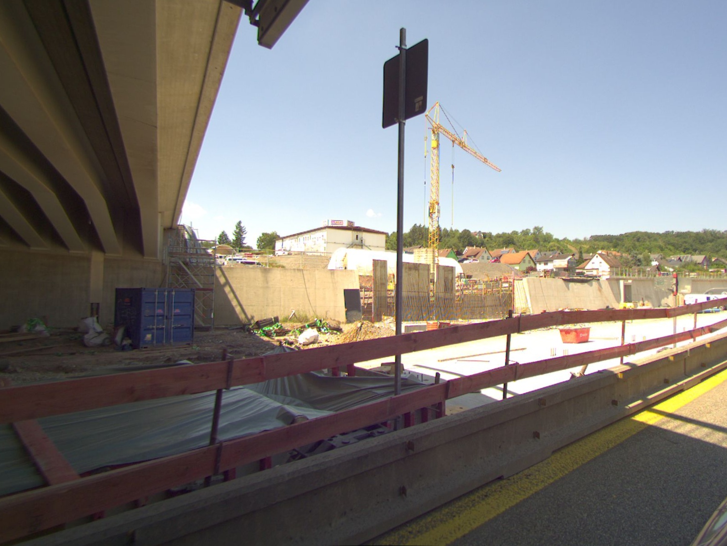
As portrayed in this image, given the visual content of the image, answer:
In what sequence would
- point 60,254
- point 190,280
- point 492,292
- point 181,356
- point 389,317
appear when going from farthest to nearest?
point 492,292 → point 389,317 → point 190,280 → point 60,254 → point 181,356

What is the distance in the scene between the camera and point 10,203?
1926 cm

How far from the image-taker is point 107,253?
1039 inches

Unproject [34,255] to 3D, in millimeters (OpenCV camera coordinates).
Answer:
(-17155, -877, 24432)

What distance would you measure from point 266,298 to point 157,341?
35.4ft

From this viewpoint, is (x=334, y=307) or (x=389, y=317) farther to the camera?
(x=389, y=317)

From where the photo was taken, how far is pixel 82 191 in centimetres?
1672

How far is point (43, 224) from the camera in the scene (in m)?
24.6

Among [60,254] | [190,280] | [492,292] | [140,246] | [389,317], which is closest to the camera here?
[60,254]

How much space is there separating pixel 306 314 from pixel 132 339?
1264 centimetres

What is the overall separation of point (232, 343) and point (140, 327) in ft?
14.7

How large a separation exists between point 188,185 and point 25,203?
7.39m

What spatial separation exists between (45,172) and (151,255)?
993 cm

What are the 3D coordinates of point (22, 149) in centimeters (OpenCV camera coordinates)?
(-1071, -373, 1468)

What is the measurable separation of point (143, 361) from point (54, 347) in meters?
5.57

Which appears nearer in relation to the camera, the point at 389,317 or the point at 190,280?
the point at 190,280

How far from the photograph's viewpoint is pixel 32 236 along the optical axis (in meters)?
22.7

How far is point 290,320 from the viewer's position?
100 feet

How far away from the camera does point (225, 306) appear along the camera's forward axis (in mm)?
29943

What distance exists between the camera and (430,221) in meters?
62.2

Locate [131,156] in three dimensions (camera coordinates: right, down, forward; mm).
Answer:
(-5853, -2844, 11682)

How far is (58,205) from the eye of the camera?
797 inches

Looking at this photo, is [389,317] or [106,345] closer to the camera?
[106,345]
